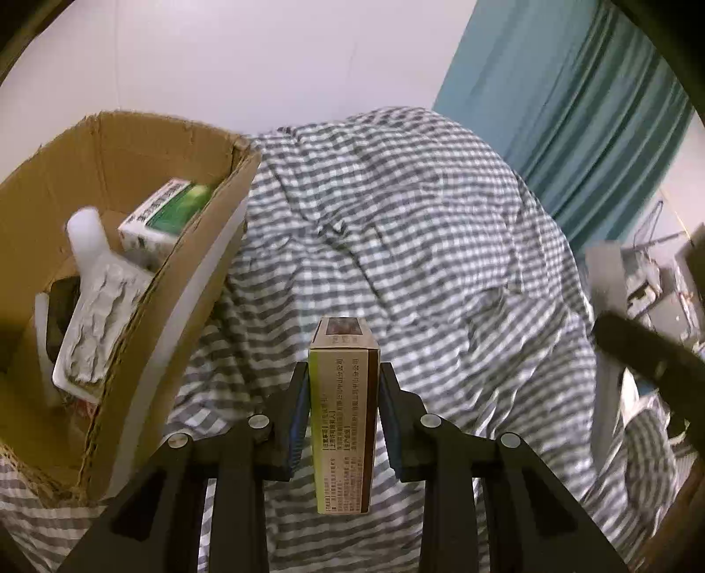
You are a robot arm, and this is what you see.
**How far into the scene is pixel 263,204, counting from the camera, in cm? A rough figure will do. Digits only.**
35

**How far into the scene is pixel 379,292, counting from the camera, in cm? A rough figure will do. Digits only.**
33

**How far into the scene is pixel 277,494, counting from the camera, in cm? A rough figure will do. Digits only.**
21

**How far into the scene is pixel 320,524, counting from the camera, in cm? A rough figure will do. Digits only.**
20

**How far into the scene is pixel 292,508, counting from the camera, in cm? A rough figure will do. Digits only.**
21

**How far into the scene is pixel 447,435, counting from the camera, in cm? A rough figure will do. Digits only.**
7

